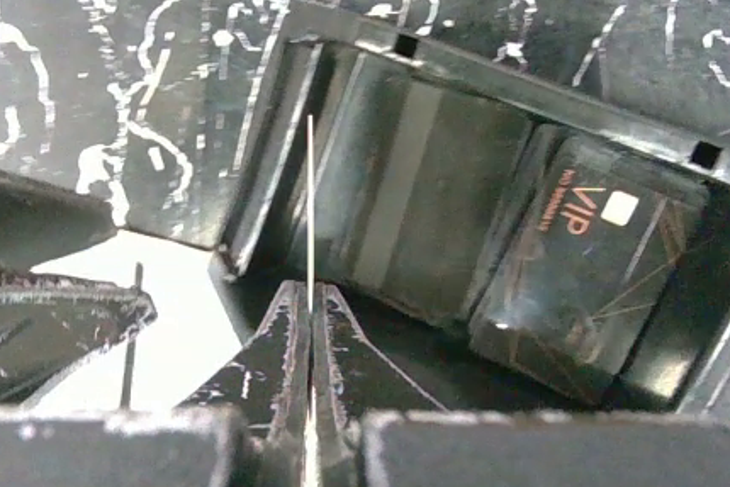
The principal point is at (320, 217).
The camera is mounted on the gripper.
**To reach the dark grey VIP card, what x, y, z offset in millimetres should be added to the fingertip position? Axes are the camera's: x right, y up, z backward.**
(106, 9, -100)

